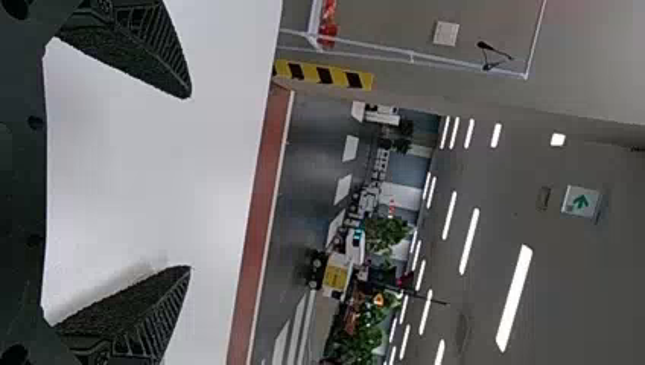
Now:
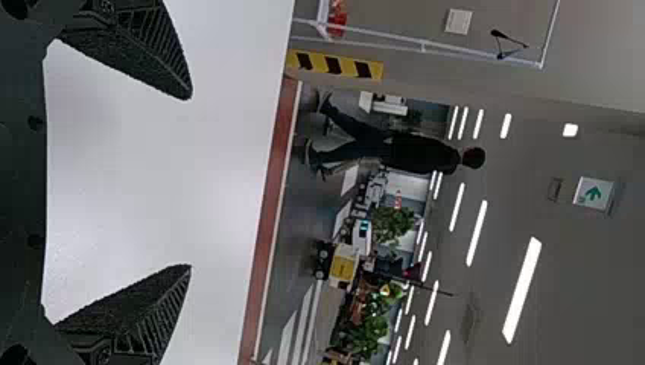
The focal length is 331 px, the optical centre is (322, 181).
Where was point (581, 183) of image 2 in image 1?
[569, 191]
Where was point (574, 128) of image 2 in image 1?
[561, 138]
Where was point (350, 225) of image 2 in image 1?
[343, 234]
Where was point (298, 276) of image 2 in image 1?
[292, 285]
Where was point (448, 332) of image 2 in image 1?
[442, 342]
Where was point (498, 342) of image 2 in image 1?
[491, 352]
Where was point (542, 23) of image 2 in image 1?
[527, 36]
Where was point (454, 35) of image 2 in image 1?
[441, 47]
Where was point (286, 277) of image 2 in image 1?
[279, 287]
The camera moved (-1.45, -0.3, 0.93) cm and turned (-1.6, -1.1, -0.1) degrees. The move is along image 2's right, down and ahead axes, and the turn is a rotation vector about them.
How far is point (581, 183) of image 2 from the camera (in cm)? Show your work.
In image 1: (569, 191)
Lens distortion: small
Corrected for the turn = (569, 191) rotated by (1.6, 1.1, 0.1) degrees = (579, 182)
Shift in x = 579 - 581 = -2 px, too small to triangulate
Depth ≈ 256.3 cm
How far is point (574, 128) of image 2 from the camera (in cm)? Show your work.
In image 1: (561, 138)
Lens distortion: small
Corrected for the turn = (561, 138) rotated by (1.6, 1.1, 0.1) degrees = (572, 128)
Shift in x = 572 - 574 = -2 px, too small to triangulate
Depth ≈ 339.3 cm
